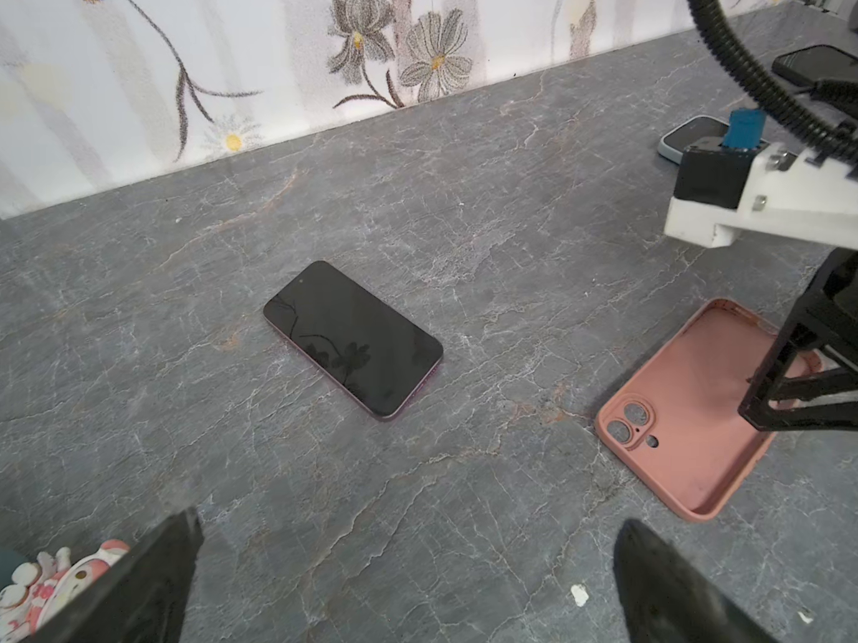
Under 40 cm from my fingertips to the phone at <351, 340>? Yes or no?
Yes
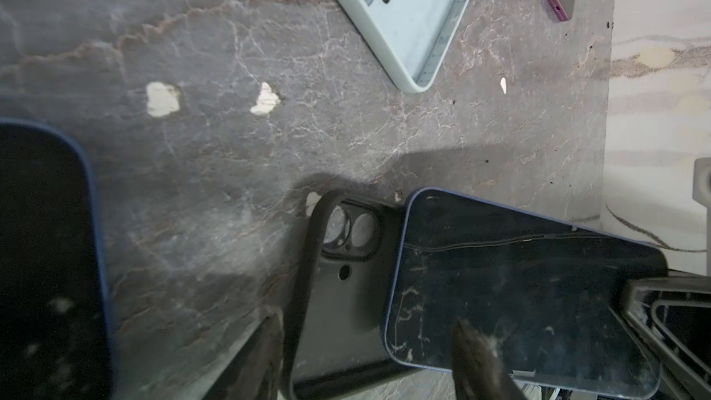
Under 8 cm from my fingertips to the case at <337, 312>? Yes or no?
Yes
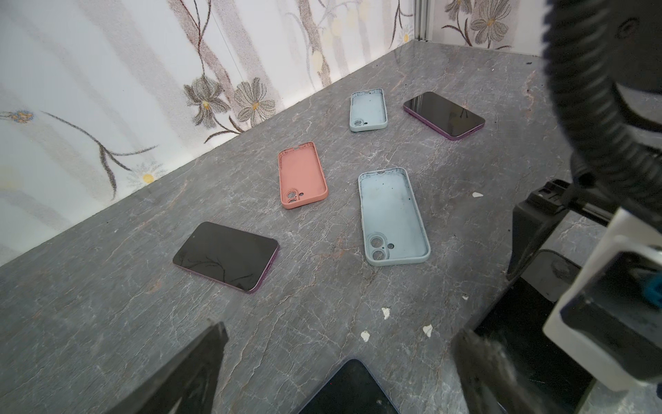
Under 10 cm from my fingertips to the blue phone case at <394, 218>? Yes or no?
No
